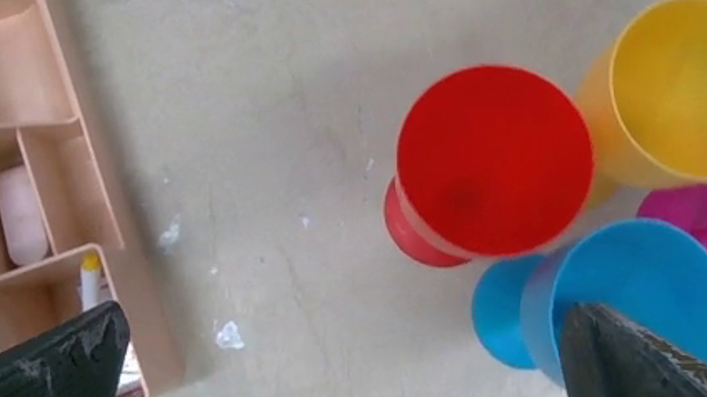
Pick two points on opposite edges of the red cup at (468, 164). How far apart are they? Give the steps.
Real size ≈ 8.5 cm
Endpoints: (395, 177), (591, 145)
Apparent size = √((591 - 395)² + (177 - 145)²) = 199 px
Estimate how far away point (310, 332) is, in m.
0.45
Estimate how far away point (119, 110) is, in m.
0.45
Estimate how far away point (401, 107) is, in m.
0.47
